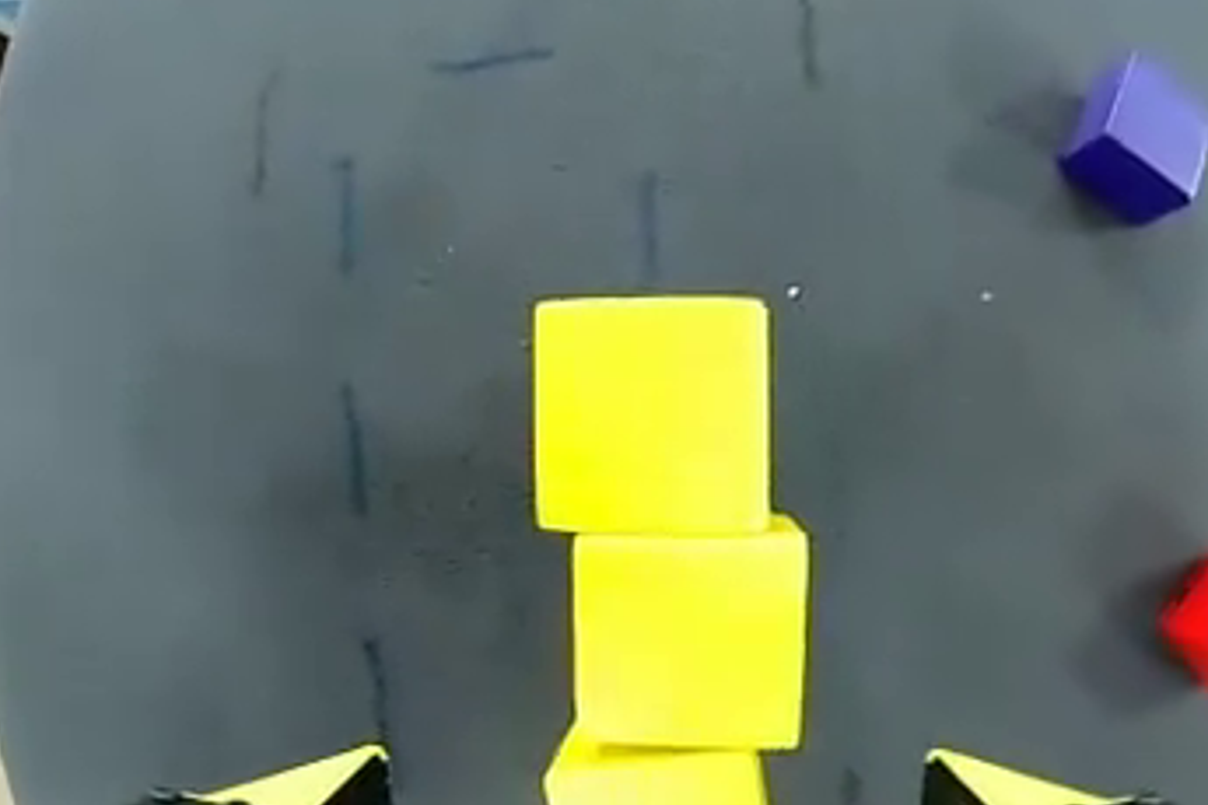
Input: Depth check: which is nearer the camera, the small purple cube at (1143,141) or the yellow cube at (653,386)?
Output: the yellow cube
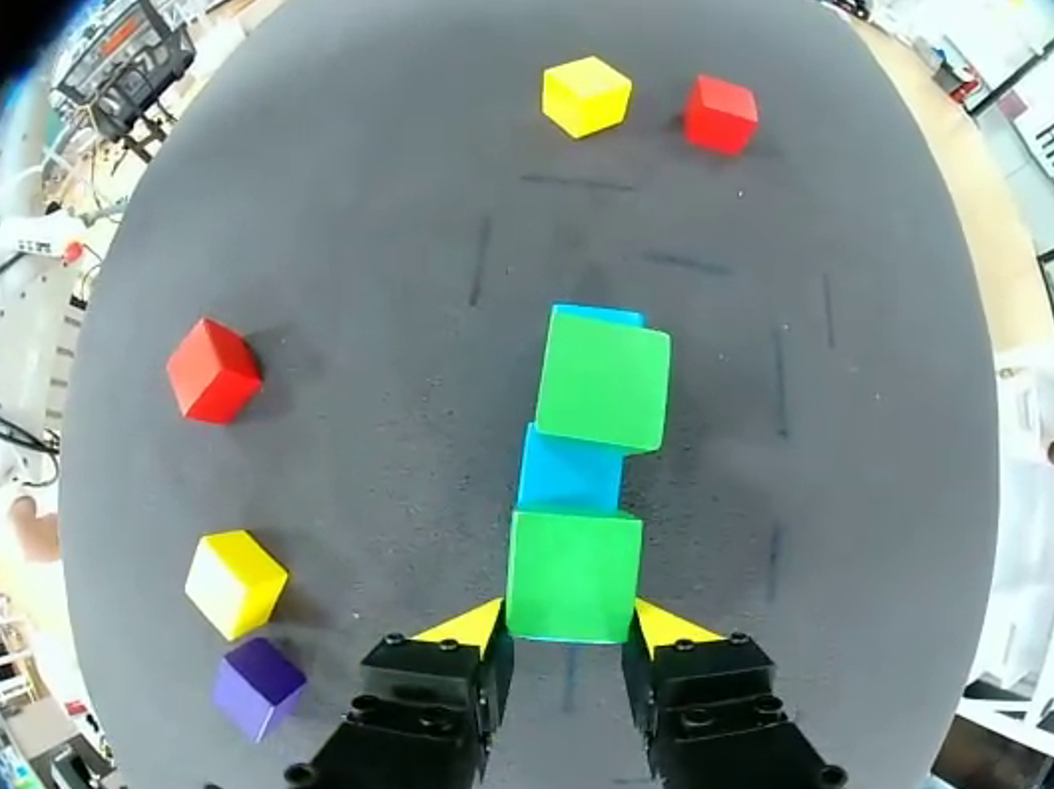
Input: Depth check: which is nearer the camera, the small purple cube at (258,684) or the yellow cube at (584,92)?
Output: the small purple cube
